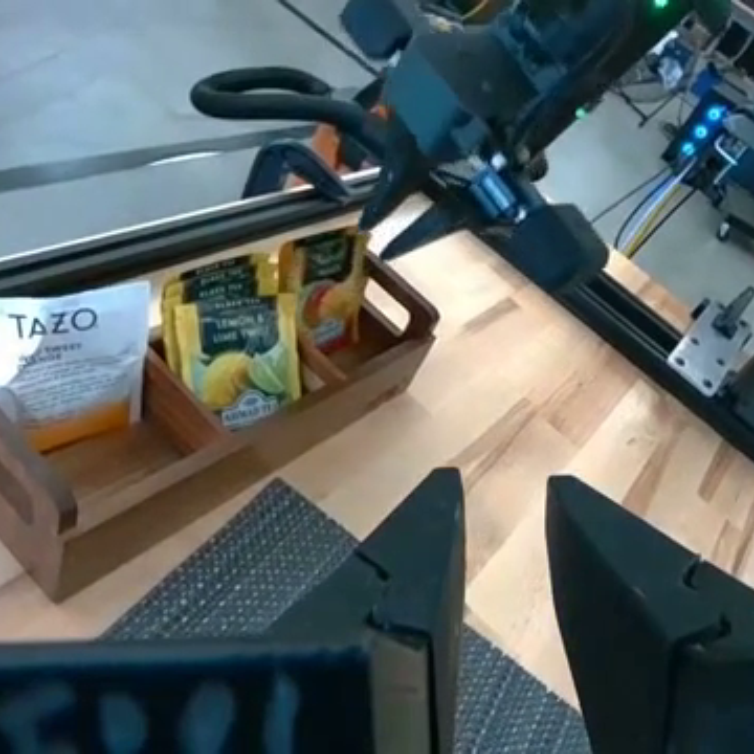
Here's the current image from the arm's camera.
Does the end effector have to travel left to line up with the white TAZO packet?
Yes
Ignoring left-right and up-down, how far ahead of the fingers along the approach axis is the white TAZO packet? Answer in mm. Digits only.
170
